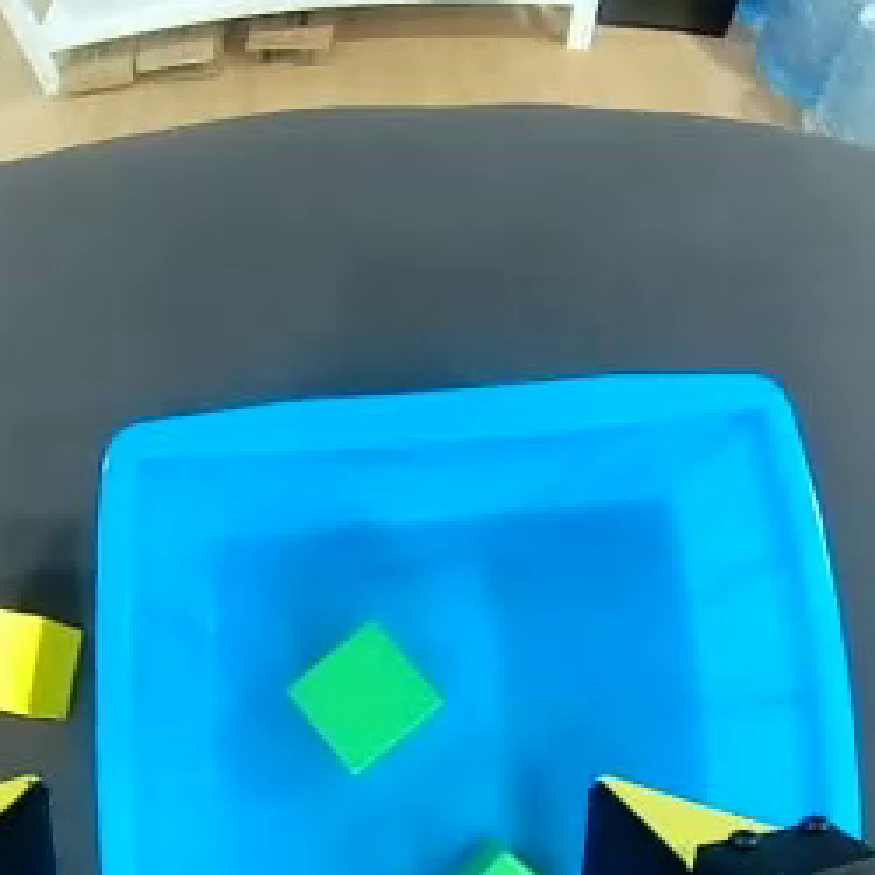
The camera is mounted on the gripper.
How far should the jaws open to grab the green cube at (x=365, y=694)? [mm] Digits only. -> 29
